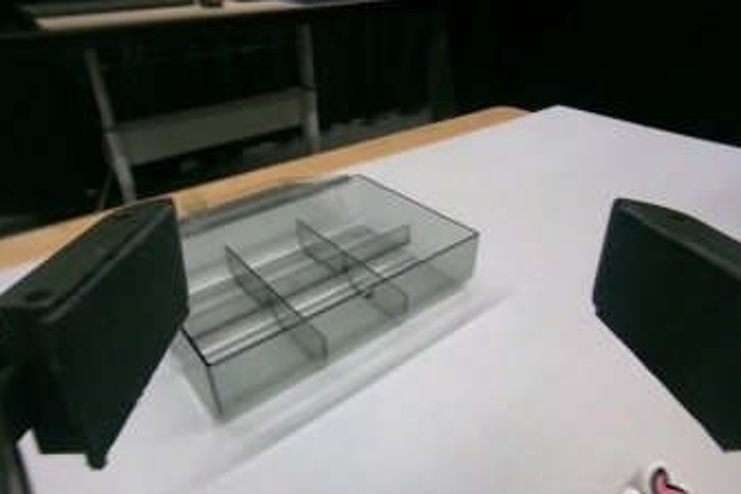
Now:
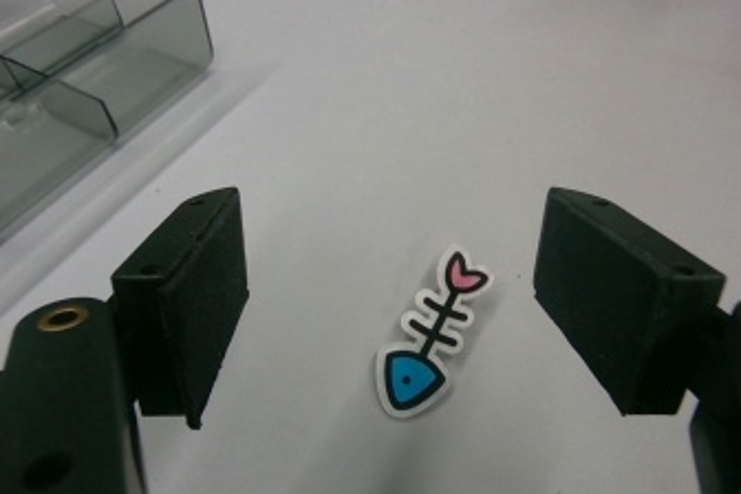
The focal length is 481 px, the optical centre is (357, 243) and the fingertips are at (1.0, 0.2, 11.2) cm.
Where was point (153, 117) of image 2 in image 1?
[422, 309]
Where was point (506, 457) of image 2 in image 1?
out of view
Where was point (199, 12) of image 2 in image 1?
[474, 251]
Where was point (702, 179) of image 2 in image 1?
out of view
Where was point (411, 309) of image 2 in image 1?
out of view
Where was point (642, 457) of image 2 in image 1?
out of view
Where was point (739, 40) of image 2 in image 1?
out of view
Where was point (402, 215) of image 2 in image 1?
[612, 425]
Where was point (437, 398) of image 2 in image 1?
out of view
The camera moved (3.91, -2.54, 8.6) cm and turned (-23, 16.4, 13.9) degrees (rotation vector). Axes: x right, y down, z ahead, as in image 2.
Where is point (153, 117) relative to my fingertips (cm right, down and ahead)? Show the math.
In image 1: (422, 309)
Lens distortion: small
Without the rotation = (422, 309) rotated by (23, -16.4, -13.9) degrees = (273, 112)
Disparity in x = 273 - 153 = 120 px
Pixels from centre = 273 - 357 = -84 px
Depth = (focal length × move right - pixels from centre × move ahead) / disparity = (481 × 3.91 - (-84) × 8.6) / 120 = (1880.71 - (-722.4)) / 120 = 2603.11 / 120 = 21.7 cm
Right of the camera = (x - centre x) × depth / focal length = (153 - 357) × 21.7 / 481 = -9.2 cm
Down from the camera = (y - centre y) × depth / focal length = (117 - 243) × 21.7 / 481 = -5.7 cm
Offset = (right, down, depth) - fingertips = (-9.2, -5.7, 21.7) - (1.0, 0.2, 11.2) = (-10.2, -5.9, 10.5) cm
Is that point where the fingertips would close? no
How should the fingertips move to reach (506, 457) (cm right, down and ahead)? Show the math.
In image 1: out of view, so can't triangulate
Depth ≈ 13.0 cm
Right of the camera = (x - centre x) × depth / focal length = (506 - 357) × 13.0 / 481 = 4.0 cm
Down from the camera = (y - centre y) × depth / focal length = (457 - 243) × 13.0 / 481 = 5.8 cm
Offset = (right, down, depth) - fingertips = (4.0, 5.8, 13.0) - (1.0, 0.2, 11.2) = (3.0, 5.6, 1.8) cm
Is that point where the fingertips would close? no
